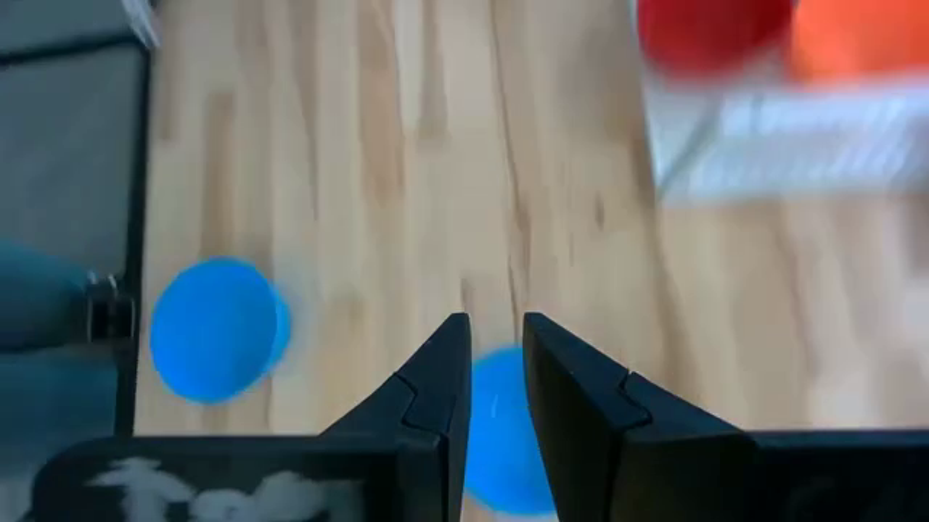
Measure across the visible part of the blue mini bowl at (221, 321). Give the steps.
True span ≈ 11.4 cm
Opposite edges: (178, 274), (251, 383)
Apparent span = √((251 − 178)² + (383 − 274)²) = 131 px
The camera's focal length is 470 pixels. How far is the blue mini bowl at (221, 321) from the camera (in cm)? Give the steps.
Distance = focal length × true span / apparent span = 470 × 11.4 / 131 = 40.9 cm
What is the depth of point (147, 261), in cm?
46.9
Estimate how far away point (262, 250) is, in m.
0.453
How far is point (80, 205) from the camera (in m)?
0.494
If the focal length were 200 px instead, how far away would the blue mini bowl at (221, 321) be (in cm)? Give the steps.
Distance = focal length × true span / apparent span = 200 × 11.4 / 131 = 17.4 cm
